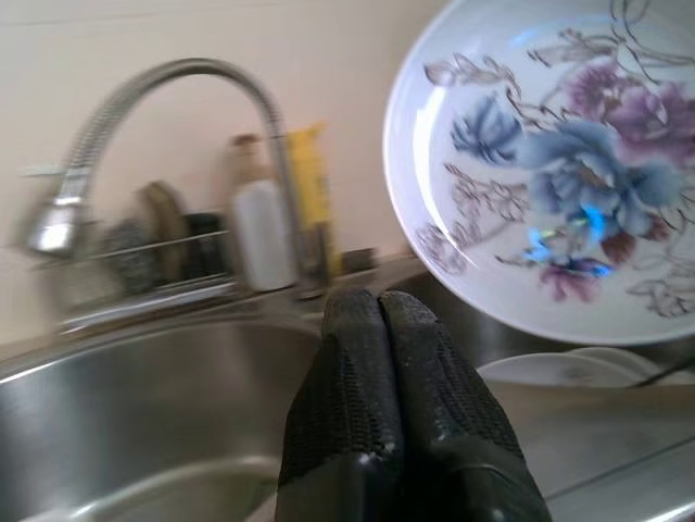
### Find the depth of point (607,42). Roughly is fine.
233 mm

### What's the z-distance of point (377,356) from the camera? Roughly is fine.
69 mm

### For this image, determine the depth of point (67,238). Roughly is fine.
291 mm

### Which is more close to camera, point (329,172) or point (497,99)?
point (497,99)

